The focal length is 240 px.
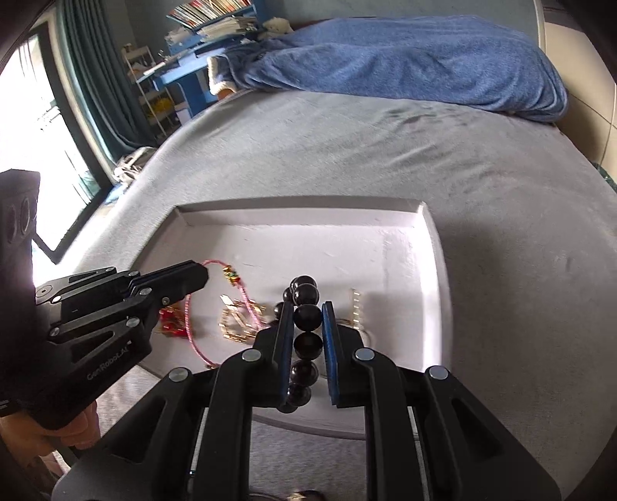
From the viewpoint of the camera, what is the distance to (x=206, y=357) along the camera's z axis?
173 millimetres

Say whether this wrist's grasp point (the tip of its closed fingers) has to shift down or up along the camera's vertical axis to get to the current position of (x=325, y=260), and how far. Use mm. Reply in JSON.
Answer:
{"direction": "up", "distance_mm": 29}

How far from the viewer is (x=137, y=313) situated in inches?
3.79

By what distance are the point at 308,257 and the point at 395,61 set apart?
0.760 m

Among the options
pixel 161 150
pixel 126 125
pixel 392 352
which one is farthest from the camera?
pixel 126 125

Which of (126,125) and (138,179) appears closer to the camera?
(138,179)

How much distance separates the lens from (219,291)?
21.5cm

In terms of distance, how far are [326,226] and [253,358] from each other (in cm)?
18.4

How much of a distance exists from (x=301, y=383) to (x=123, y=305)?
10.0cm

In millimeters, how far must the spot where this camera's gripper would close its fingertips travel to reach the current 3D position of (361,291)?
75

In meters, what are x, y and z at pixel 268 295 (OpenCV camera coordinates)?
(-0.032, 0.037, 0.203)

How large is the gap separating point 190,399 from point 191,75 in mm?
2046

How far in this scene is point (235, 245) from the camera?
0.251 m

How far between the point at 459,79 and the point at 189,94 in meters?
1.756

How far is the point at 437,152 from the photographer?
0.320m

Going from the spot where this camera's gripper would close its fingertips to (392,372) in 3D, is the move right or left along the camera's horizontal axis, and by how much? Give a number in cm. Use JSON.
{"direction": "right", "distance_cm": 2.7}

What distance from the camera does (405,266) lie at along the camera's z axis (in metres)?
0.195

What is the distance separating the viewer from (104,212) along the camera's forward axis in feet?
4.121

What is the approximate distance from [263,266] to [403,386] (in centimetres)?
17.9

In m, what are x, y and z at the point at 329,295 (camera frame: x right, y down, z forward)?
(0.020, 0.034, 0.192)

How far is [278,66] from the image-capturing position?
26.70 inches

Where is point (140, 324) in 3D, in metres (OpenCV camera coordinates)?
(-0.077, 0.033, 0.087)

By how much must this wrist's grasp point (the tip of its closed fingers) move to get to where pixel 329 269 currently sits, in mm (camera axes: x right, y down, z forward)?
(20, -22, 80)

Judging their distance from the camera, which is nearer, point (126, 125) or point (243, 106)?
point (243, 106)

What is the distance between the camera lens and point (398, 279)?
0.188 metres

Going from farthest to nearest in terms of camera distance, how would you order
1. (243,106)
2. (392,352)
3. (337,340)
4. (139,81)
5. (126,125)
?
(126,125)
(139,81)
(243,106)
(392,352)
(337,340)

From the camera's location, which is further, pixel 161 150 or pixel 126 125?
pixel 126 125
